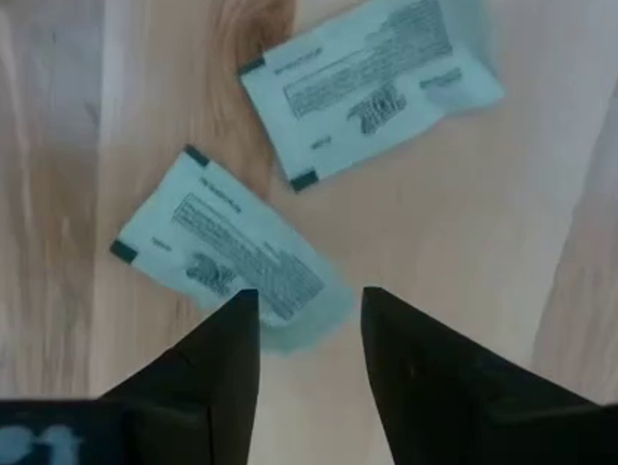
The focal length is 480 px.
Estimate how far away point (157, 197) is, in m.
0.112
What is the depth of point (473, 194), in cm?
12.6
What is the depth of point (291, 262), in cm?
12.2
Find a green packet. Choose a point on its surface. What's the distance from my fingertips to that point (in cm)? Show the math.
Where the fingertips would meet: pixel (316, 310), depth: about 11.0 cm
Green packet: pixel (360, 83), depth: about 11.2 cm
Forward = object depth - fingertip depth = 11.2 - 11.0 = 0.2 cm
Right of the fingertips: about 1.0 cm
Down from the fingertips: about -5.2 cm
Straight-line distance = sqrt(forward^2 + right^2 + down^2) = sqrt(0.2^2 + 1.0^2 + (-5.2)^2) = 5.3 cm
